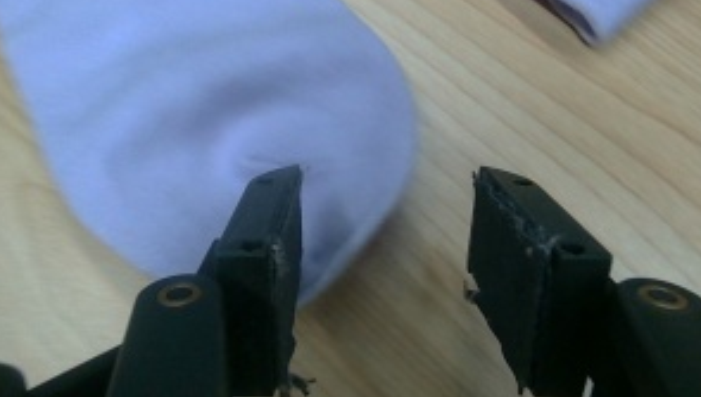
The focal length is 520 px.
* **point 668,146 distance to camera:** 133 mm
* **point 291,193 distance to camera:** 89 mm
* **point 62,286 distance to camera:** 119 mm
